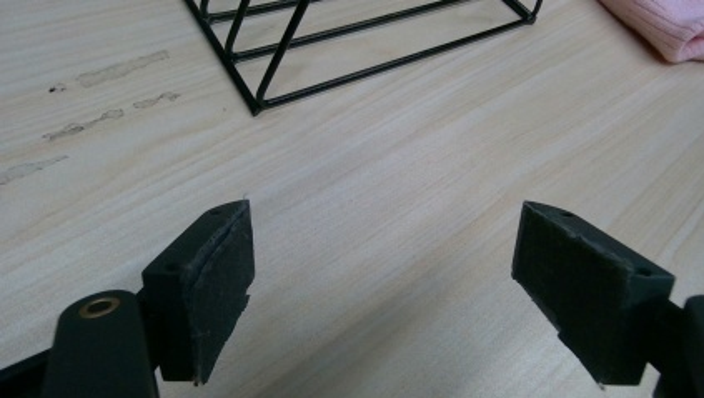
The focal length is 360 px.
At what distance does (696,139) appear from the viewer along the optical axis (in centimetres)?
20.3

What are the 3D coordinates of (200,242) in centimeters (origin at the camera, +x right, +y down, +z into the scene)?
(-3.0, 0.9, 7.1)

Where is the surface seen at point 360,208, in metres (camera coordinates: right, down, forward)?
(0.003, 0.004, 0.146)

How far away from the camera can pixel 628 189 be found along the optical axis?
0.18 meters

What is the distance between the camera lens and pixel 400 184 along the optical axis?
0.509 ft

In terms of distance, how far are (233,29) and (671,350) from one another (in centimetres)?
17.9

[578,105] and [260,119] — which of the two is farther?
[578,105]

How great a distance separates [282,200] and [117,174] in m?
0.06

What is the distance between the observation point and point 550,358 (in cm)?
13.0

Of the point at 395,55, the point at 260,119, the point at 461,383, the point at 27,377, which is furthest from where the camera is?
the point at 395,55

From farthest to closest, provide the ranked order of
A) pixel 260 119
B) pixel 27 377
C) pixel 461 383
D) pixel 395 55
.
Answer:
pixel 395 55, pixel 260 119, pixel 461 383, pixel 27 377

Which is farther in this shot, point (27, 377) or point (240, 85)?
point (240, 85)

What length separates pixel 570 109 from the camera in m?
0.20

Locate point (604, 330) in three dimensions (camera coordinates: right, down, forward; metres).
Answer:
(0.048, 0.025, 0.069)

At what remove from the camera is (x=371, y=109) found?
0.568 feet

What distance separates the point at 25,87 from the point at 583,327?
0.21 metres

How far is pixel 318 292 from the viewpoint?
128 millimetres

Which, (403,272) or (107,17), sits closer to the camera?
(403,272)

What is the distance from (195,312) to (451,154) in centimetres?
13.4

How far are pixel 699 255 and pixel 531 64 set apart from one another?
0.13 metres

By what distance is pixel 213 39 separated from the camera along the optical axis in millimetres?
175

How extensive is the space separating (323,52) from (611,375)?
17.4cm

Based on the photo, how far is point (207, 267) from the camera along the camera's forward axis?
0.227 ft
